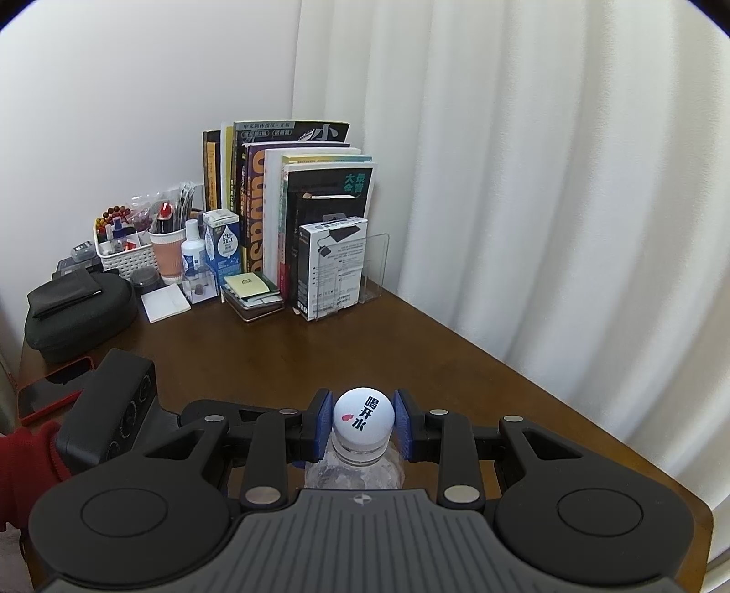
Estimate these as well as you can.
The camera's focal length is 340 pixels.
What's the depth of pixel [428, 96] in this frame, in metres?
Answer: 0.446 m, roughly.
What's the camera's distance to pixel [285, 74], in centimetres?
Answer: I'd say 66.6 cm.
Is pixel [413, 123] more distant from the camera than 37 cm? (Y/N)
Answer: Y
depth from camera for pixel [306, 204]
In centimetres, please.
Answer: About 46.8 cm.
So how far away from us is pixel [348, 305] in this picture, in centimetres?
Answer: Its depth is about 56.1 cm.
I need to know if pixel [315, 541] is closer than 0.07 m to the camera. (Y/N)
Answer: Y
